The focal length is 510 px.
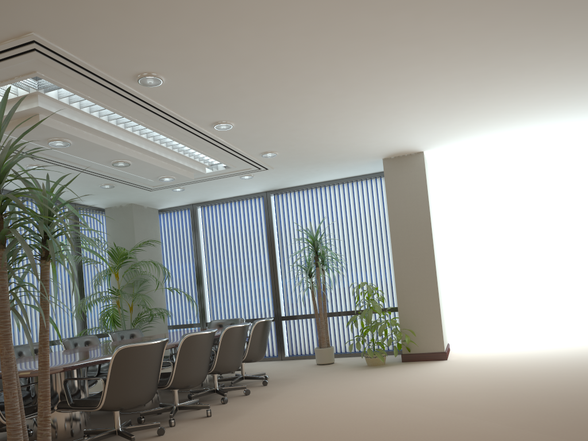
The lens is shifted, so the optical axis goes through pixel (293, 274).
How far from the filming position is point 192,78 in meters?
4.32

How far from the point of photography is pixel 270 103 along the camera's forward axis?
5.02 meters

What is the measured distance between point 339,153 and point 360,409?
3.78 meters

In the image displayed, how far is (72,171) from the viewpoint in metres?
6.75

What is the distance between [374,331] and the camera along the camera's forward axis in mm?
7862

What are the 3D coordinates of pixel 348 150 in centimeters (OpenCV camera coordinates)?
(75, -171, 698)

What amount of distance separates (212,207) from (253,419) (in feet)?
18.7

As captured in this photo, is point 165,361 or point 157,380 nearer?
point 157,380

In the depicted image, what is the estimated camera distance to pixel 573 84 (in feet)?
17.4

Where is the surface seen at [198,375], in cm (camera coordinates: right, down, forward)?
(-94, 99, 498)

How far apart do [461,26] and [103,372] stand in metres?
5.23

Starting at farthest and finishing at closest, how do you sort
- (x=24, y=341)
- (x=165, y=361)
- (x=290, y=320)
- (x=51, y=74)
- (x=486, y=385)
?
1. (x=290, y=320)
2. (x=24, y=341)
3. (x=486, y=385)
4. (x=165, y=361)
5. (x=51, y=74)

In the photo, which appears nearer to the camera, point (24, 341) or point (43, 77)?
point (43, 77)

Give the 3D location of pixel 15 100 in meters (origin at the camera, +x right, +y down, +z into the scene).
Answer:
(-2.43, -1.52, 4.42)

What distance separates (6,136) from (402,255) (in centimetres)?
523

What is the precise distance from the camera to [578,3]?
370 cm

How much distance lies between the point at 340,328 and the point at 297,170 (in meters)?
2.83

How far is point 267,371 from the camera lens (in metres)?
7.78

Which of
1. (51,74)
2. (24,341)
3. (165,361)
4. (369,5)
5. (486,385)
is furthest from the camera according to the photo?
(24,341)

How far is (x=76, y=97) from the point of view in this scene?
459 cm

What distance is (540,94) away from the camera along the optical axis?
549 cm

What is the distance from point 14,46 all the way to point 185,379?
3.06 metres

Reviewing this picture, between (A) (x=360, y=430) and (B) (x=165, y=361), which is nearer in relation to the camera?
(A) (x=360, y=430)
